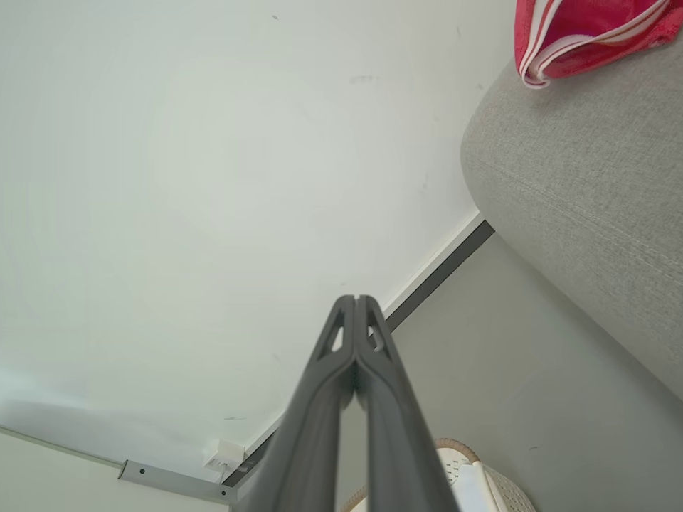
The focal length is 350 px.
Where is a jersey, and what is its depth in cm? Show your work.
Location: (589, 32)
Endpoints: (514, 44), (663, 44)
Span in the image = 663 - 514 = 149 px
True span ≈ 9.7 cm
Distance from the camera = focal length × true span / span in the image = 350 × 9.7 / 149 = 22.8 cm
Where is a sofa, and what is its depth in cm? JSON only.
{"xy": [674, 213], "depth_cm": 18.3}
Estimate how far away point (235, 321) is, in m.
0.83
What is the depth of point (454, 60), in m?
0.60
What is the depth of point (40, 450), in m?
0.74
